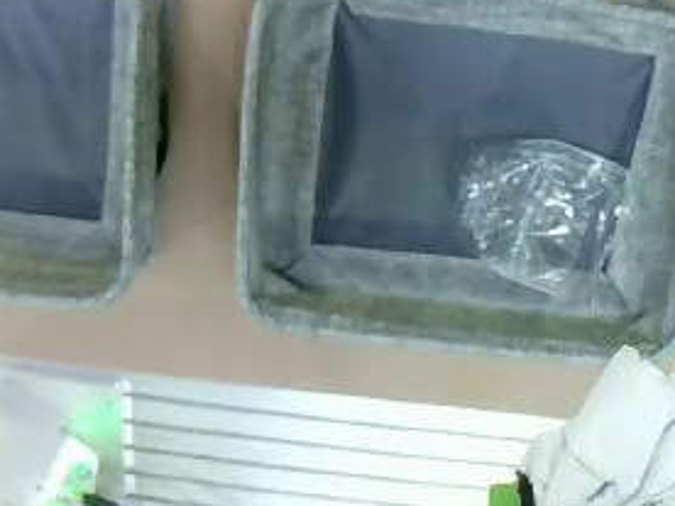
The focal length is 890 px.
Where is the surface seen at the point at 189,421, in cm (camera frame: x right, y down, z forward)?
(-14.6, 16.0, 84.3)

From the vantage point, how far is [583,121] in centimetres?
56.1

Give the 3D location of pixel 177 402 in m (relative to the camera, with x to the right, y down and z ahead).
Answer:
(-0.156, 0.140, 0.836)

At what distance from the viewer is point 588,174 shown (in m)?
0.557

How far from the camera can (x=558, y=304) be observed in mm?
601

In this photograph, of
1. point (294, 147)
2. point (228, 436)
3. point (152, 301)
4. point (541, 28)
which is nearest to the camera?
point (541, 28)

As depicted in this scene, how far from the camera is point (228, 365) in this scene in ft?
2.148

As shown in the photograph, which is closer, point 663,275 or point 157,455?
point 663,275

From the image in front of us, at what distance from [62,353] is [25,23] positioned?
248mm

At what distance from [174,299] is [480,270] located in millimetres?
221

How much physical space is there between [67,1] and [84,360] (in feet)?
0.876

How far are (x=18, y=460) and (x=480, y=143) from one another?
1.671 ft

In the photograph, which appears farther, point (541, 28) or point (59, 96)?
point (59, 96)

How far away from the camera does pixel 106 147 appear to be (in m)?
0.594

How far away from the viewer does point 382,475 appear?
0.848 m

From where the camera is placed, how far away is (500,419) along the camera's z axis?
2.677ft

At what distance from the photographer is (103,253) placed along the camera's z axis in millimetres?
612

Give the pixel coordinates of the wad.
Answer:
(646,448)
